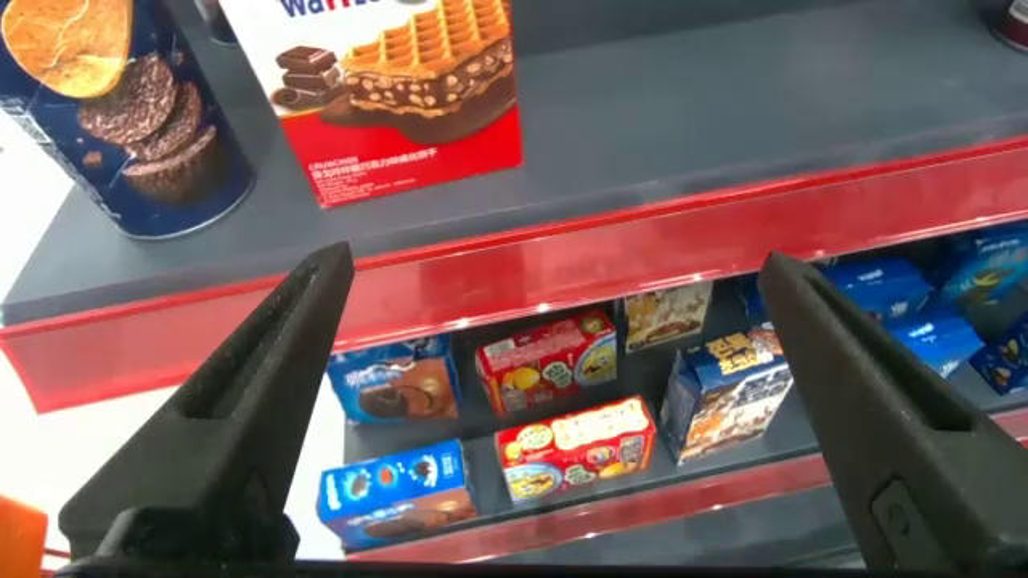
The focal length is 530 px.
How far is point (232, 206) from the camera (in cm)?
25.1
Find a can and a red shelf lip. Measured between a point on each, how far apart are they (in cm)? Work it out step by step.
Can: at (116, 109), depth ≈ 20.3 cm
Red shelf lip: at (580, 522), depth ≈ 54.0 cm
Gap across the image ≈ 38.0 cm
Depth gap = 54.0 - 20.3 = 33.7 cm
Total distance = sqrt(gap across the image^2 + depth gap^2) = sqrt(38.0^2 + 33.7^2) = 50.8 cm
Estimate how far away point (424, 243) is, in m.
0.233
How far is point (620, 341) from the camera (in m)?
0.648
